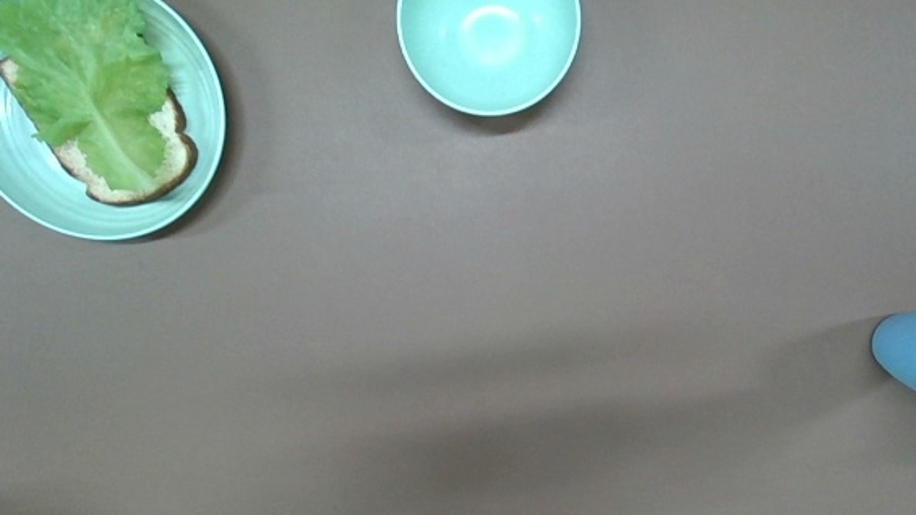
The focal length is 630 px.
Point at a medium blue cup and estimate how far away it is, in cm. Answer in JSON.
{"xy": [910, 342], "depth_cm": 50.6}
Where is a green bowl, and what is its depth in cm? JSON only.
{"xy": [488, 7], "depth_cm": 49.7}
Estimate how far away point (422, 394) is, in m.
0.556
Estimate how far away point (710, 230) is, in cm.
54.2
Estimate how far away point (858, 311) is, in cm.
56.2
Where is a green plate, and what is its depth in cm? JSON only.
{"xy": [38, 185], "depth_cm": 49.9}
